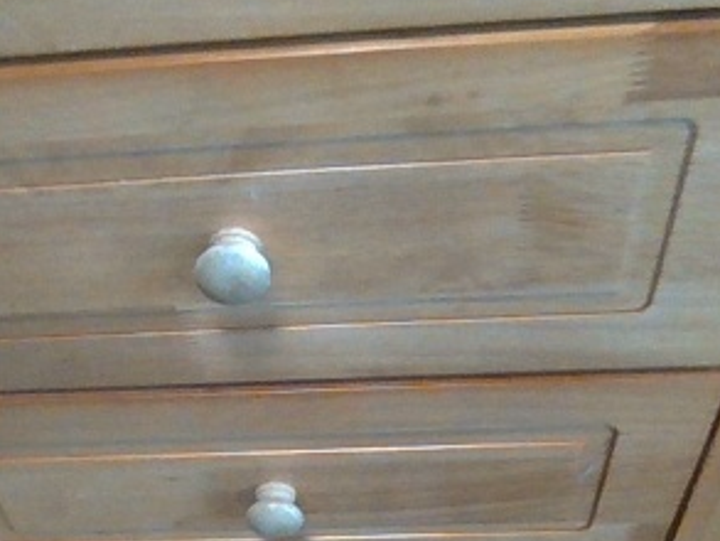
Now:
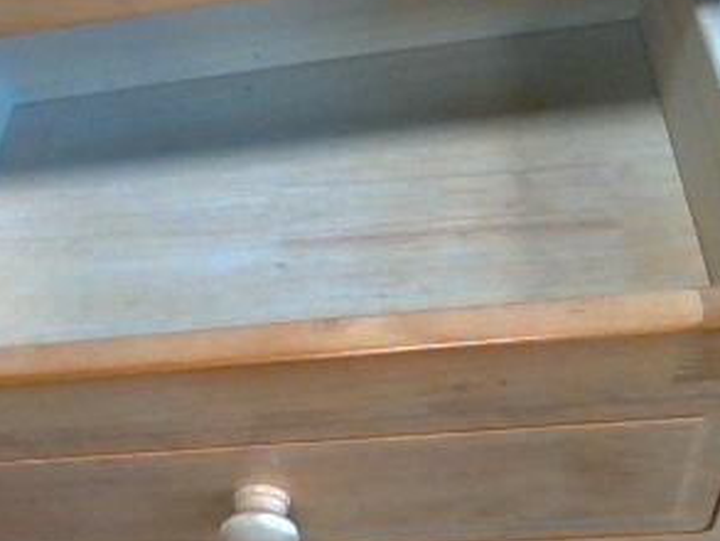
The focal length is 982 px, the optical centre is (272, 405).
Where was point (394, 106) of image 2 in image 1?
hidden
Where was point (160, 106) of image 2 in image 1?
hidden
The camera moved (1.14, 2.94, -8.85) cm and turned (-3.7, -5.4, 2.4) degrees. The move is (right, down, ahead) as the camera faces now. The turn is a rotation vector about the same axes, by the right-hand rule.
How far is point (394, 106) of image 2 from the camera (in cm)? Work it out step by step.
Same point in image 1: hidden, so can't triangulate
Estimated depth ≈ 47.7 cm
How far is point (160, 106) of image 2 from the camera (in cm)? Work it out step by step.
Same point in image 1: hidden, so can't triangulate
Estimated depth ≈ 51.4 cm
